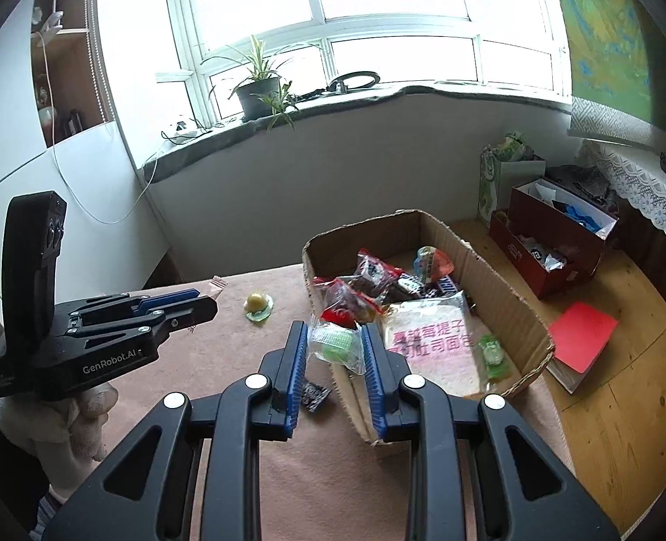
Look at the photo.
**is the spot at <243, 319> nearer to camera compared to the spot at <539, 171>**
yes

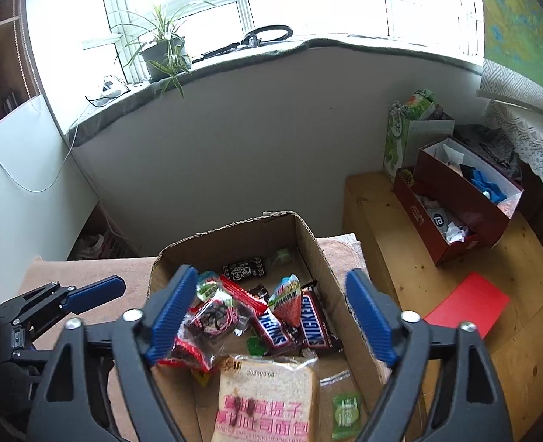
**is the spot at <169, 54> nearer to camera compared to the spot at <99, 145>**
yes

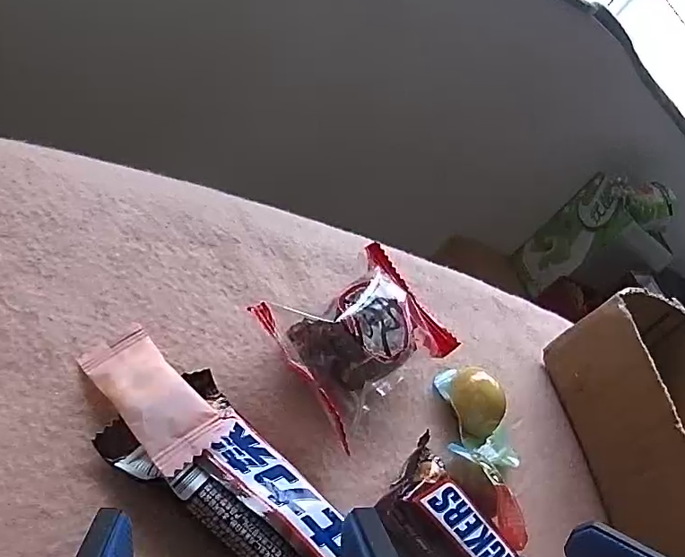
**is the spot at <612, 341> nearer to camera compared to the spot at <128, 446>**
no

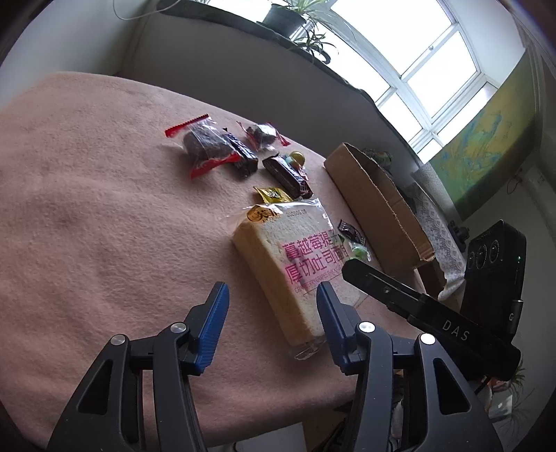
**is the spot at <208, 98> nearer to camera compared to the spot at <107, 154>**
no

